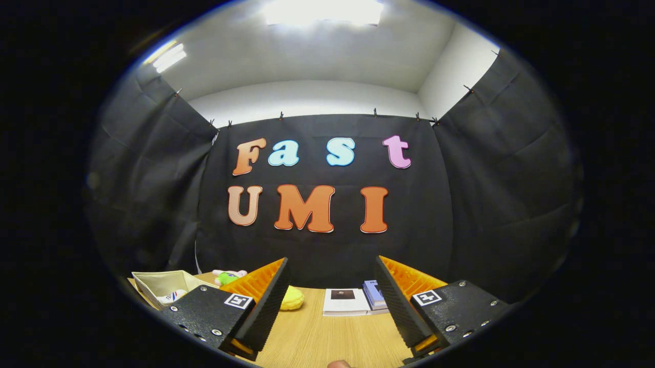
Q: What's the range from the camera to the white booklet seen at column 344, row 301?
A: Approx. 54.4 cm
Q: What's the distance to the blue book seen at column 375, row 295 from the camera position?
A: Approx. 50.2 cm
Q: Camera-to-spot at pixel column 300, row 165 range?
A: Approx. 111.2 cm
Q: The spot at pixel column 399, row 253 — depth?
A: Approx. 86.8 cm
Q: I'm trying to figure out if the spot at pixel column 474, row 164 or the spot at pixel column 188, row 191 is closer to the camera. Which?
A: The spot at pixel column 474, row 164
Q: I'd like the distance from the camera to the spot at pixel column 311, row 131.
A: Approx. 121.2 cm
